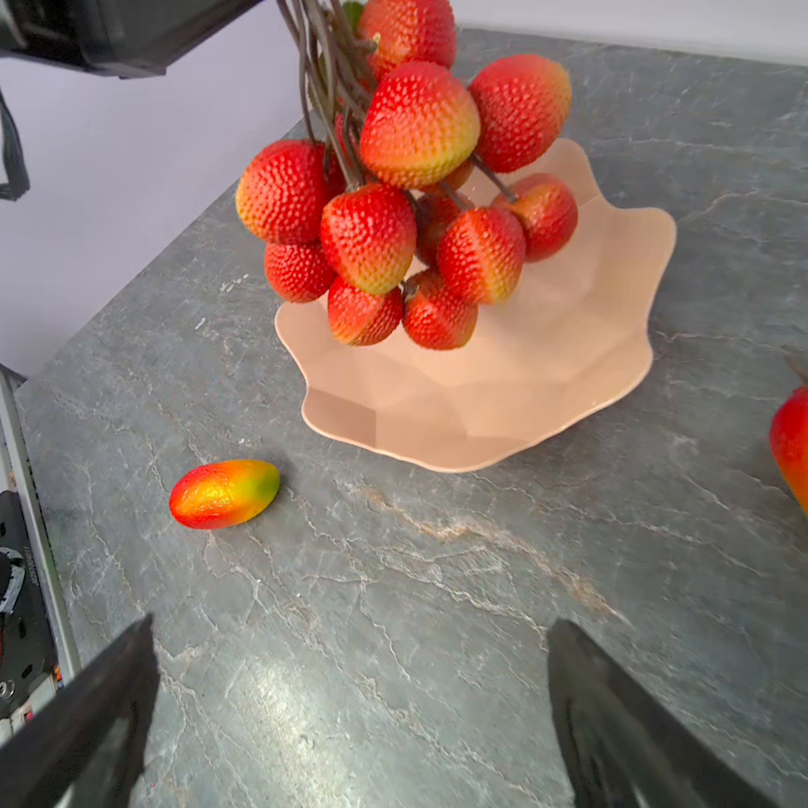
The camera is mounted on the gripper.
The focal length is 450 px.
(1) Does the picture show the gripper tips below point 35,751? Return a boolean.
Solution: False
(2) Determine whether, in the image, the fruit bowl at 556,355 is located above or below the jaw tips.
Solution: Above
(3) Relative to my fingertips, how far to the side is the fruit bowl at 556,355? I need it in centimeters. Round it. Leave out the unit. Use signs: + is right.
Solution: +14
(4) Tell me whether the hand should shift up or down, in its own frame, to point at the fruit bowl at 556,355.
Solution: down
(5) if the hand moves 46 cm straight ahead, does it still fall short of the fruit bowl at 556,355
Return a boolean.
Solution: False
